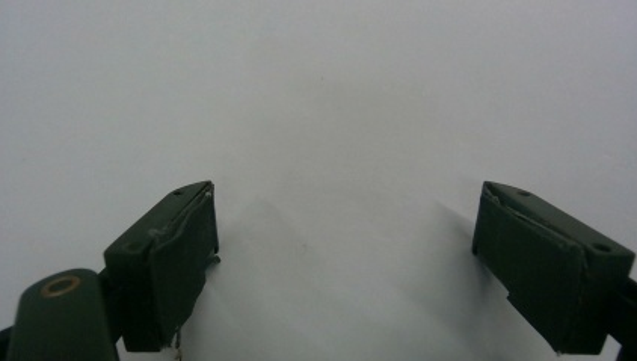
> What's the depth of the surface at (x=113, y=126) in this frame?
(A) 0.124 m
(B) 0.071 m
A
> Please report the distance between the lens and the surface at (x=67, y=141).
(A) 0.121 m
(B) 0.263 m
A
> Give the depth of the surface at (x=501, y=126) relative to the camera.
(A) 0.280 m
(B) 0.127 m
B
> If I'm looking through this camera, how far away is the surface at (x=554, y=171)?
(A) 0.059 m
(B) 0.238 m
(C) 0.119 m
C
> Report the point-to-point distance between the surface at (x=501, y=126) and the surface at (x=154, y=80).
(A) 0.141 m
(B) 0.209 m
A
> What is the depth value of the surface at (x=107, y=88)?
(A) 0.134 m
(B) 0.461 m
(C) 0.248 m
A
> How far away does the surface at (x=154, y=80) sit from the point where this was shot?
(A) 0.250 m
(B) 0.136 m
B
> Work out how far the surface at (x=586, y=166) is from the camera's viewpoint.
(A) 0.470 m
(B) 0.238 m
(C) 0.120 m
C
